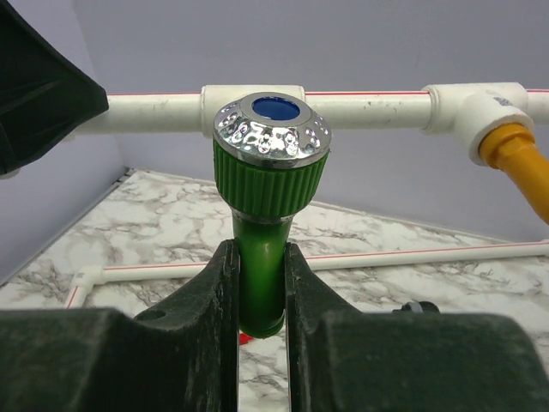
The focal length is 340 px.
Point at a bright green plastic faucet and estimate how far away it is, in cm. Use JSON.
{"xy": [271, 141], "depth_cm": 9.7}
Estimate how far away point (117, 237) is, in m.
0.666
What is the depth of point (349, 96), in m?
0.213
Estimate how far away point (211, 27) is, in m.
0.606
